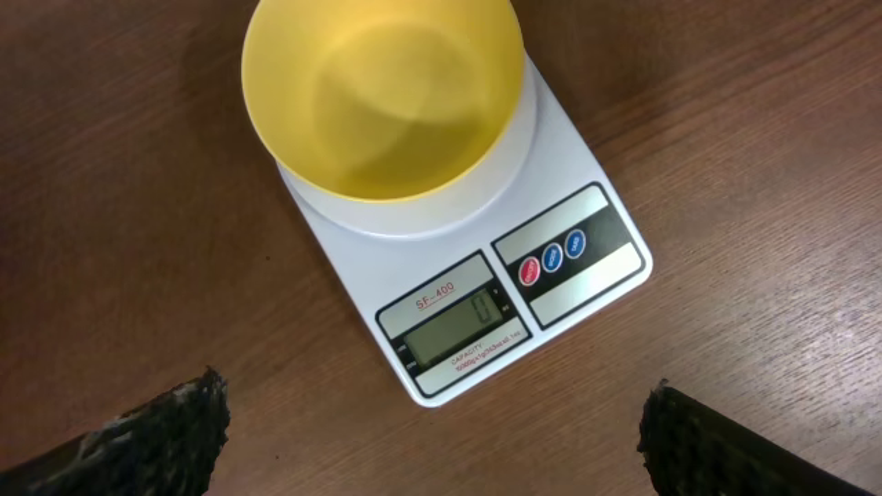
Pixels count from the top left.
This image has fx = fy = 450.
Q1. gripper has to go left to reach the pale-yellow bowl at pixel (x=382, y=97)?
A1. yes

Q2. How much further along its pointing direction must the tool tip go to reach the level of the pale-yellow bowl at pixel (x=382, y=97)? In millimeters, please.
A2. 171 millimeters

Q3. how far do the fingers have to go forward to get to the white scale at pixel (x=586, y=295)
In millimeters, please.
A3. 137 millimeters

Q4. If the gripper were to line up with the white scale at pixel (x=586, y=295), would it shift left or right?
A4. right

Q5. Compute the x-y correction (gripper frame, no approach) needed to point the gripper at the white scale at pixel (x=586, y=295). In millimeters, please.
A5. right: 79 millimeters, down: 58 millimeters

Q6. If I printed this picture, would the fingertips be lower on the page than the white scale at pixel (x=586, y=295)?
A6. yes

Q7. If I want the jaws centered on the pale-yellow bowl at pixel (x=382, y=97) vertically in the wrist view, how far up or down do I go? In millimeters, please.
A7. up: 41 millimeters

